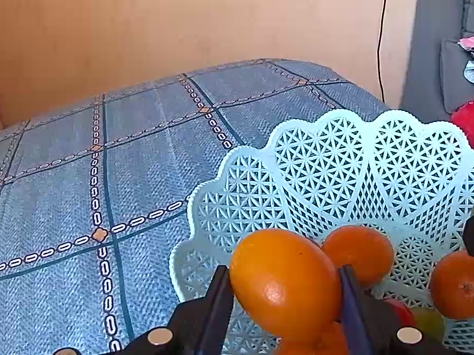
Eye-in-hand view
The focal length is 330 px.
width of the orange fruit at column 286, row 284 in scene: 42 mm
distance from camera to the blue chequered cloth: 204 mm
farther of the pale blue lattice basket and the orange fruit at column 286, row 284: the pale blue lattice basket
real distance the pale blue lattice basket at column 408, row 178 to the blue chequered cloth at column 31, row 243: 299 mm
